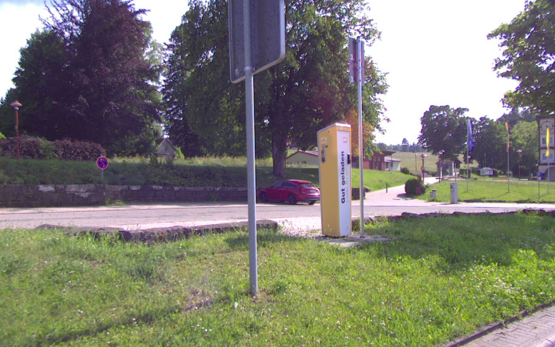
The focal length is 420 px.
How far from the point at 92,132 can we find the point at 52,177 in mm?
29664

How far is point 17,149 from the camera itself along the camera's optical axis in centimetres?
2438

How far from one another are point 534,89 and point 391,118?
2758 centimetres

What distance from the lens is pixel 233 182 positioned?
28.3 metres

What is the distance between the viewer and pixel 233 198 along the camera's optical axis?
1067 inches

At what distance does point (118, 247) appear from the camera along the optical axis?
15.5 feet

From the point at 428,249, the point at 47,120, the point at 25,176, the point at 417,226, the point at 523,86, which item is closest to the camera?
the point at 428,249

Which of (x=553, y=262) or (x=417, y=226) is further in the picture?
(x=417, y=226)

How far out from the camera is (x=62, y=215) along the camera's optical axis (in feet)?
44.5

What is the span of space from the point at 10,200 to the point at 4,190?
17.2 inches

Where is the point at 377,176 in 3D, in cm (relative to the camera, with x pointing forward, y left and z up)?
(5300, -1234, -40)

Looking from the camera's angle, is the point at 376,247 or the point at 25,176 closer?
the point at 376,247

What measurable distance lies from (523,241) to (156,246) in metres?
6.71

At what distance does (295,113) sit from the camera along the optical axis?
104ft

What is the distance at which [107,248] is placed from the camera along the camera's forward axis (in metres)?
4.69

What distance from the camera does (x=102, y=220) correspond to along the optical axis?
11980mm

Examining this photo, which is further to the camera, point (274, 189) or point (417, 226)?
point (274, 189)

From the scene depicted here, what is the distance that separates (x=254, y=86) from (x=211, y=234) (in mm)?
2567

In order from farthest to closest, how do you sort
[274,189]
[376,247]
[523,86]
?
1. [274,189]
2. [523,86]
3. [376,247]

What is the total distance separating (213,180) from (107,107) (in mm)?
24470

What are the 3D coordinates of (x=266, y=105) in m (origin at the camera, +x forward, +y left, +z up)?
(29.46, 0.81, 4.61)

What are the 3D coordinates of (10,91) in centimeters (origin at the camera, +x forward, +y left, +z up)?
(5266, 3511, 1047)

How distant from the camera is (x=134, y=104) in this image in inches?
2126
